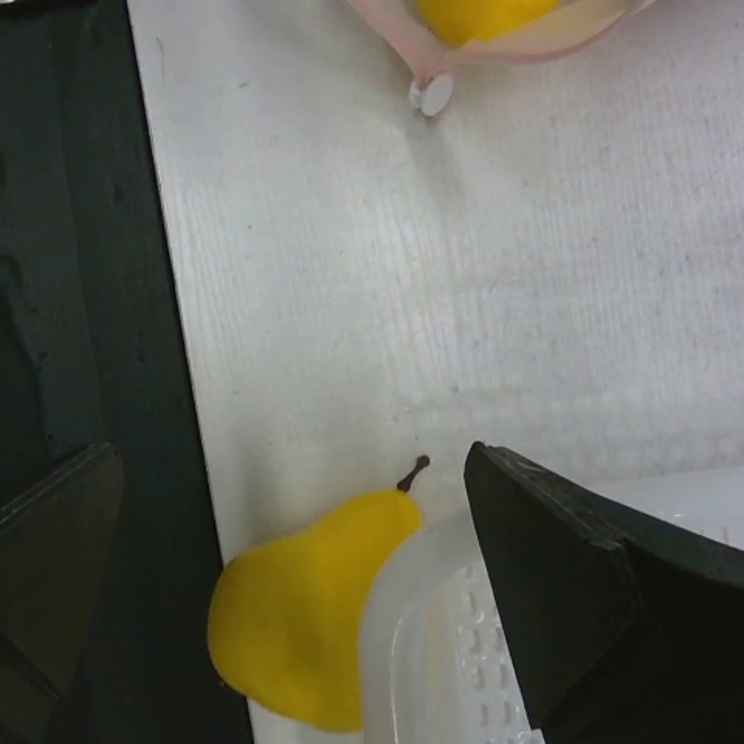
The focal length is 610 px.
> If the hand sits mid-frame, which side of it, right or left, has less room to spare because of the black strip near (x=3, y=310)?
left
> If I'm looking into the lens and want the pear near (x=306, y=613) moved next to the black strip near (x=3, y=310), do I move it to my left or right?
right
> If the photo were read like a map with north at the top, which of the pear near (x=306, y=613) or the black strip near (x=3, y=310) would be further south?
the pear
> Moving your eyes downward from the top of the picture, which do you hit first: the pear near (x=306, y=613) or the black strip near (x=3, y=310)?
the black strip
